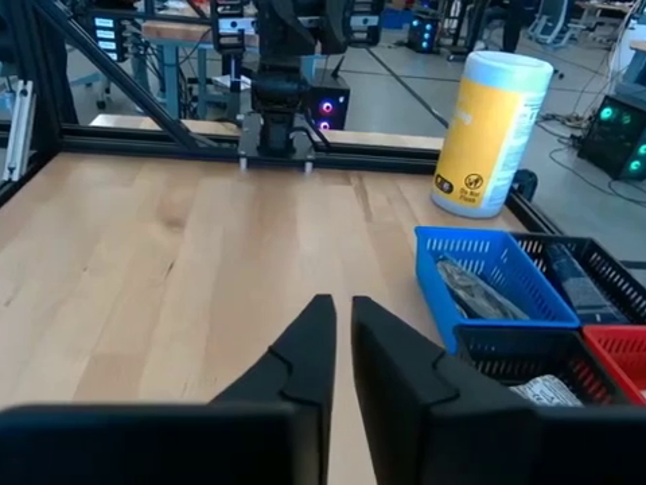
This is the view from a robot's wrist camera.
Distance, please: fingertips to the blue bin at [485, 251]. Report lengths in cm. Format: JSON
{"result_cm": 44}
